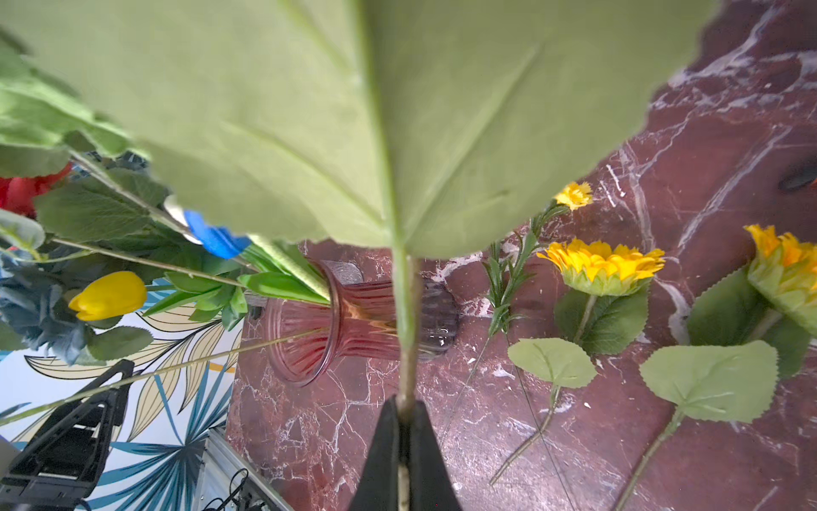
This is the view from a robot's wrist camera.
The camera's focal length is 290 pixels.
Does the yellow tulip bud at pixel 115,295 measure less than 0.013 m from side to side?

no

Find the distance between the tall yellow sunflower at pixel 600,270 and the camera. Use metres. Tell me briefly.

Approximately 0.246 m.

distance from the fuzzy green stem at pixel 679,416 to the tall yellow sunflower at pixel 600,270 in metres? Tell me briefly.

Roughly 0.126 m in a straight line.

